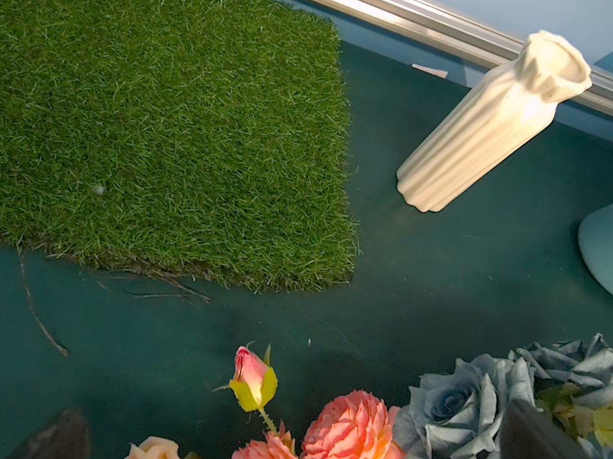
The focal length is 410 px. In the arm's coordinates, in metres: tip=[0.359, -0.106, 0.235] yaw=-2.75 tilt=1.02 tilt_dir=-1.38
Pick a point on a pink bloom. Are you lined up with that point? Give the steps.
Pink bloom: pixel (352, 455)
Where the gripper would land if lowered vertically: (193, 422)
Offset right in the image ≈ 0.087 m
Offset up in the image ≈ -0.017 m
Image right, in the arm's axes = (cos(yaw), sin(yaw)) = (cos(-2.75), sin(-2.75)) = (-0.924, -0.382)
Image up, in the arm's axes = (-sin(yaw), cos(yaw)) = (0.382, -0.924)
Move = offset right · image right + offset up · image up = 0.087 · (-0.924, -0.382) + (-0.017) · (0.382, -0.924) = (-0.087, -0.018) m
Target = tip + move = (0.359, -0.106) + (-0.087, -0.018) = (0.272, -0.124) m
Distance to move = √((-0.087)² + (-0.018)²) = 0.089 m
Lined up (within 0.02 m)? 0.089 ≥ 0.02, so no
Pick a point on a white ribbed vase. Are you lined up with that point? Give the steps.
White ribbed vase: pixel (505, 110)
Where the gripper would land if lowered vertically: (193, 422)
Offset right in the image ≈ 0.179 m
Offset up in the image ≈ 0.176 m
Image right, in the arm's axes = (cos(yaw), sin(yaw)) = (cos(-2.75), sin(-2.75)) = (-0.924, -0.382)
Image up, in the arm's axes = (-sin(yaw), cos(yaw)) = (0.382, -0.924)
Move = offset right · image right + offset up · image up = 0.179 · (-0.924, -0.382) + 0.176 · (0.382, -0.924) = (-0.098, -0.231) m
Target = tip + move = (0.359, -0.106) + (-0.098, -0.231) = (0.261, -0.337) m
Distance to move = √((-0.098)² + (-0.231)²) = 0.251 m
Lined up (within 0.02 m)? 0.251 ≥ 0.02, so no
